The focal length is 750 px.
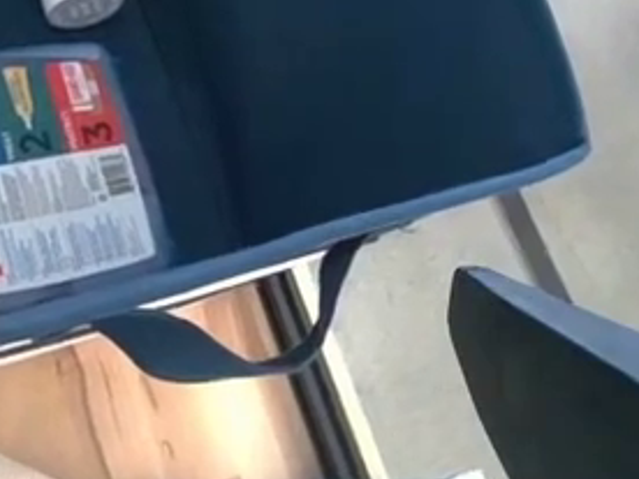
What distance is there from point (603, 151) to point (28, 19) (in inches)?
72.16

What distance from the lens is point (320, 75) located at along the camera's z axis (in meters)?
0.391

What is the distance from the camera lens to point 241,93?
444mm

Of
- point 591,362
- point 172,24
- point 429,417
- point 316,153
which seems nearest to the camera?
point 591,362

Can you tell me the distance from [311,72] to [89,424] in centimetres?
23.4

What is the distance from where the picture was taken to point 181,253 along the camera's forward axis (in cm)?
44.1

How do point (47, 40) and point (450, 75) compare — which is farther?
point (47, 40)

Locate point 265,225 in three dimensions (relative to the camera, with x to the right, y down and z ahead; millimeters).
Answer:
(-33, -8, 445)

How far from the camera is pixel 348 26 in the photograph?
375 mm

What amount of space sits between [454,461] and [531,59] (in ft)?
4.468

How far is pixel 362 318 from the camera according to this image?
1.561 meters

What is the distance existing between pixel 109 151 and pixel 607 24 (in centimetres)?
210.8

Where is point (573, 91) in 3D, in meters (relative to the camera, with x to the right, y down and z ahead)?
(0.093, -0.056, 0.302)

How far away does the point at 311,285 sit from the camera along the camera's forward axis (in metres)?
0.512

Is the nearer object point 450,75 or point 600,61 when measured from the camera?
point 450,75

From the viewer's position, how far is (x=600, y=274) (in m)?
1.912

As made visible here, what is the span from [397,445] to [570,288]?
0.608 meters

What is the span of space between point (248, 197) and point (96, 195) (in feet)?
0.302

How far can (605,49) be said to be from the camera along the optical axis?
2.198 m

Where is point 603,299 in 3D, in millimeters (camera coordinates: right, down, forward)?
(633, 132, 1888)

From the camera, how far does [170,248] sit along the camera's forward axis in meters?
0.431

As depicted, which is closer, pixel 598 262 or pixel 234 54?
pixel 234 54

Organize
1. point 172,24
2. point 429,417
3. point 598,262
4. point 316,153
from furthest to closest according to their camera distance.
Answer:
point 598,262, point 429,417, point 172,24, point 316,153
